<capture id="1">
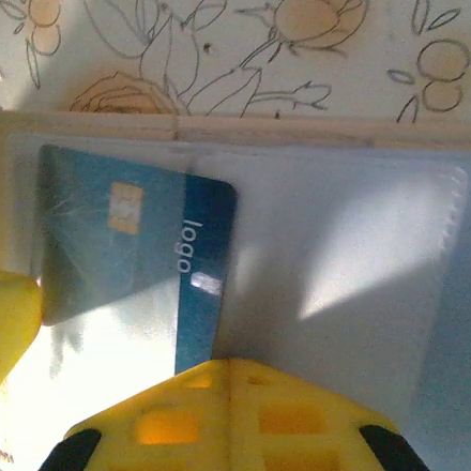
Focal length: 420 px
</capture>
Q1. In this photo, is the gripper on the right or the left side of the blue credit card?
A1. right

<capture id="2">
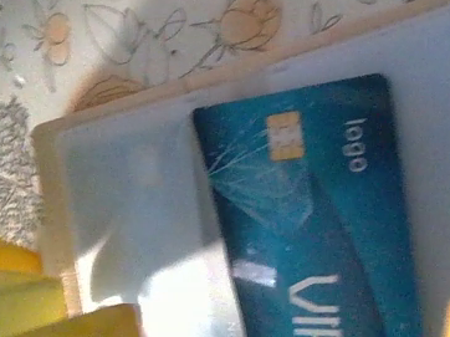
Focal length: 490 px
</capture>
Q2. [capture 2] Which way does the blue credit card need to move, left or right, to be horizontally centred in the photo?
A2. left

